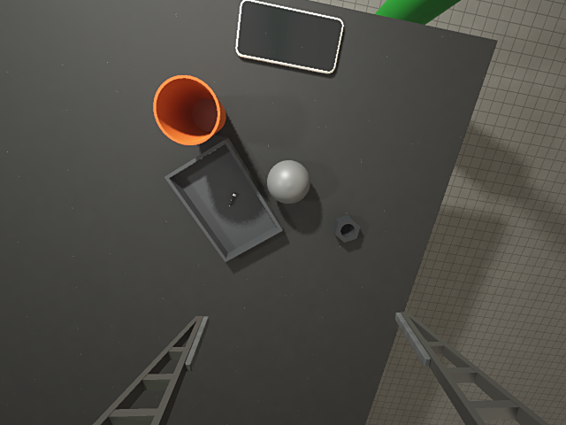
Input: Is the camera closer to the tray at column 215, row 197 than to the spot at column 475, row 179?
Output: yep
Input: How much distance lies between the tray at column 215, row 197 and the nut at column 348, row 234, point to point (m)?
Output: 0.24
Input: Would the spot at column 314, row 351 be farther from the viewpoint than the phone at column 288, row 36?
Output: yep
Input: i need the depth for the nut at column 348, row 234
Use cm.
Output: 48
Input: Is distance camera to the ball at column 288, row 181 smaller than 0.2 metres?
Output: nope
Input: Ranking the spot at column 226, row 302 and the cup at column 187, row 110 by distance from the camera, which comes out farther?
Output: spot at column 226, row 302
